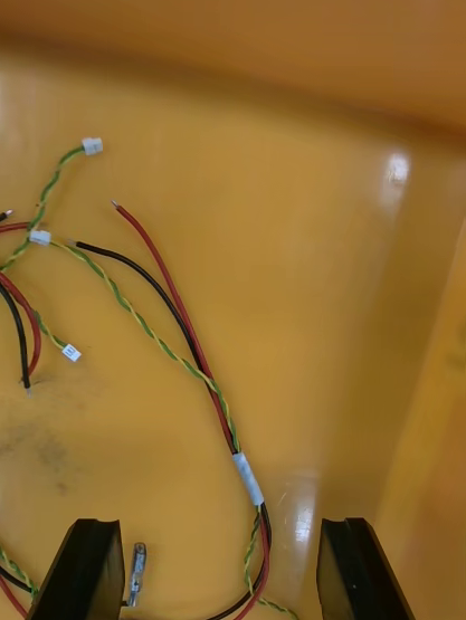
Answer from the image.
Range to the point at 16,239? 0.141 metres
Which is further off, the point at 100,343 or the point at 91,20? the point at 100,343
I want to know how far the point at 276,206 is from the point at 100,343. 0.076 metres
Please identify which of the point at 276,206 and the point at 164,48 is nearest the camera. the point at 164,48
